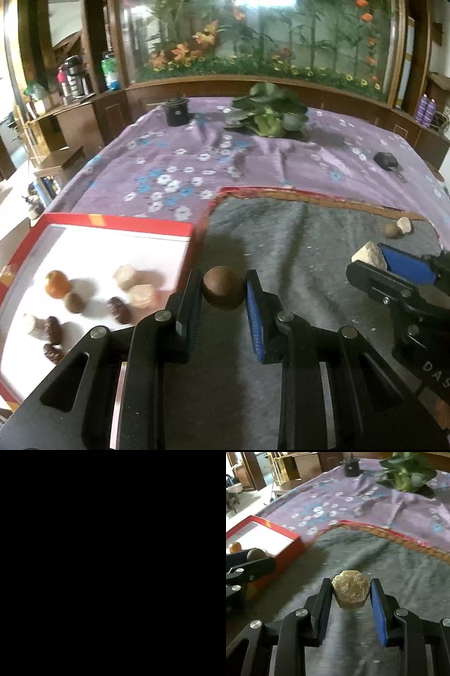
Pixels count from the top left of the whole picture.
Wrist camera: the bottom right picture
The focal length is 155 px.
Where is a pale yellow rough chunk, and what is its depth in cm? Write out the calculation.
Pixel: (350, 592)
Endpoints: (350, 570), (350, 609)
Size in pixels = 609 - 570 = 39 px
Real size ~ 3.0 cm
Distance = focal length * real size / size in pixels = 155 * 3.0 / 39 = 11.9 cm
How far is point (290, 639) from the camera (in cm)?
5.6
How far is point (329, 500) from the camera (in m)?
0.409
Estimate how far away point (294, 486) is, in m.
1.406
